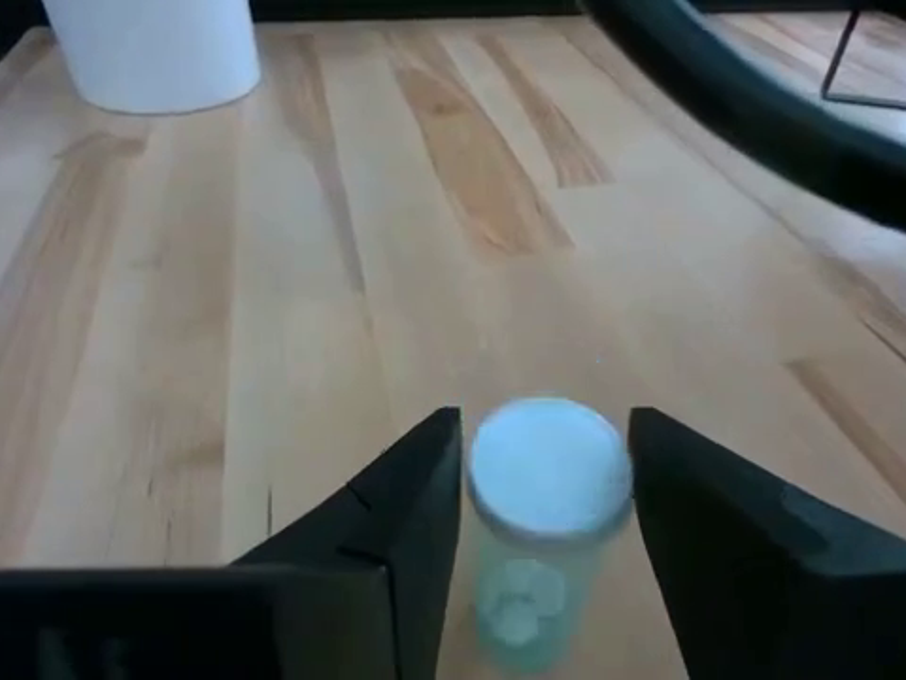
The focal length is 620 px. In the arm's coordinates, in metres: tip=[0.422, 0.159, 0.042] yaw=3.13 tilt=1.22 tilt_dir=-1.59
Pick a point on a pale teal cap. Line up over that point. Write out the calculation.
Pale teal cap: at (548, 465)
Spot straight below the gripper: (560, 438)
Offset right in the image ~ -0.003 m
Offset up in the image ~ -0.011 m
Image right, in the arm's axes = (cos(yaw), sin(yaw)) = (cos(3.13), sin(3.13)) = (-1.000, 0.012)
Image up, in the arm's axes = (-sin(yaw), cos(yaw)) = (-0.012, -1.000)
Move = offset right * image right + offset up * image up = -0.003 * (-1.000, 0.012) + (-0.011) * (-0.012, -1.000) = (0.003, 0.011) m
Goal = tip + move = (0.422, 0.159) + (0.003, 0.011) = (0.425, 0.170) m
Length of the move = sqrt(0.003**2 + 0.011**2) = 0.011 m
Lined up already (within 0.02 m)? 0.011 < 0.02, so yes
